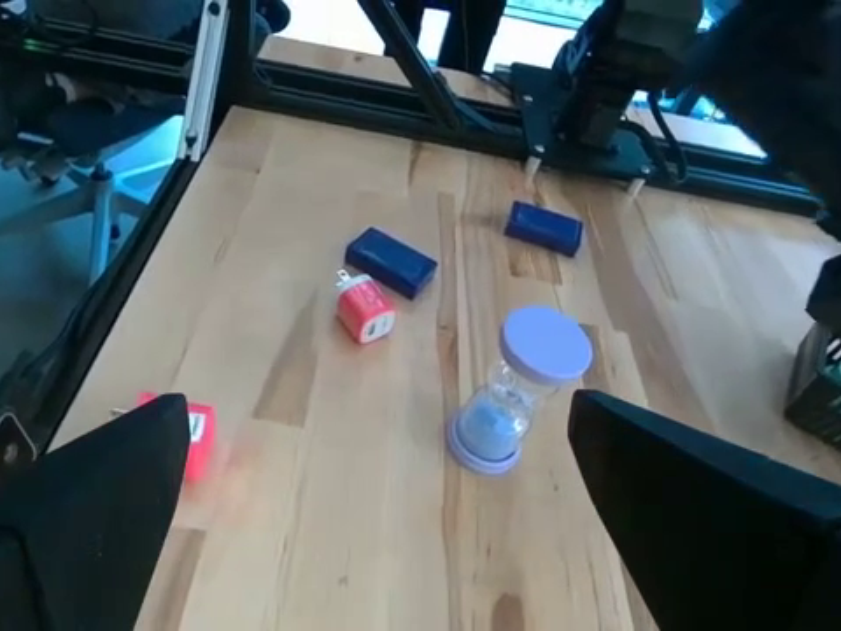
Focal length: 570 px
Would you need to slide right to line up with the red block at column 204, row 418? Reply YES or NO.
NO.
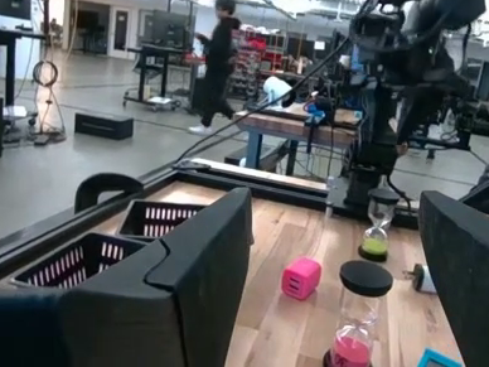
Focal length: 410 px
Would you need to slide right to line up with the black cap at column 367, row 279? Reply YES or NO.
YES.
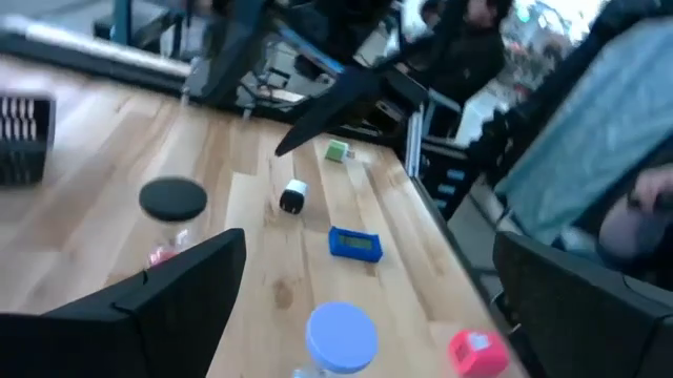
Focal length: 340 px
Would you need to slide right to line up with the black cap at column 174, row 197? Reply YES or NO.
NO.
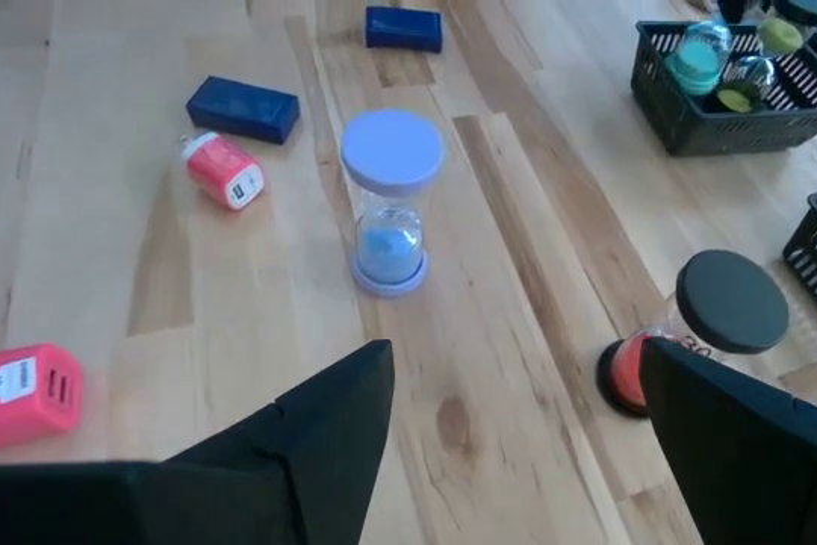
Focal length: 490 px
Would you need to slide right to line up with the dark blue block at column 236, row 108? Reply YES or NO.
NO.
